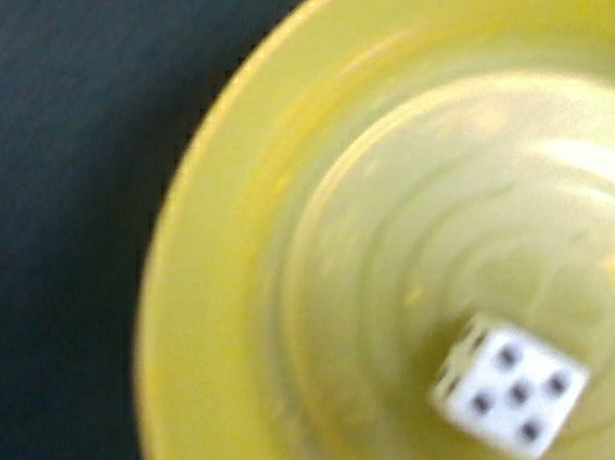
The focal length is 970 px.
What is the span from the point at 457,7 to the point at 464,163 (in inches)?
1.23

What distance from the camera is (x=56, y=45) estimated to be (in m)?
0.163

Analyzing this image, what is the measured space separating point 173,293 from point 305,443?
0.170ft

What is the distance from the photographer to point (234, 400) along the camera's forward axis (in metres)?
0.152

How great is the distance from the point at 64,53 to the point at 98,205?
0.088 ft

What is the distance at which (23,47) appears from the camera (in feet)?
0.535

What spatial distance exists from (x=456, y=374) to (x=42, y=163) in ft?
0.254

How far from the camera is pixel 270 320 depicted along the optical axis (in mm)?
165

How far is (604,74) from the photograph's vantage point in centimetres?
16.6

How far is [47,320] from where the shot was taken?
16.6 centimetres

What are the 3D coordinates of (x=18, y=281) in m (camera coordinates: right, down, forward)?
(-0.050, 0.009, 0.165)

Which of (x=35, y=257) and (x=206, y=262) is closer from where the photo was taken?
(x=206, y=262)

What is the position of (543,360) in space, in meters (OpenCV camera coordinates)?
(0.037, 0.020, 0.155)

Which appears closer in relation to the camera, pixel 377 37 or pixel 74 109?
pixel 377 37

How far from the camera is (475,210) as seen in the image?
168 millimetres

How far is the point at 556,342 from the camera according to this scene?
169mm

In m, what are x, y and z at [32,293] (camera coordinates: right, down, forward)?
(-0.047, 0.011, 0.165)

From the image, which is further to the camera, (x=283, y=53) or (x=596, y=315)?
(x=596, y=315)

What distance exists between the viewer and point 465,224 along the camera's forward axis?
0.550 feet

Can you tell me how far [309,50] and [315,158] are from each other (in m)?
0.035
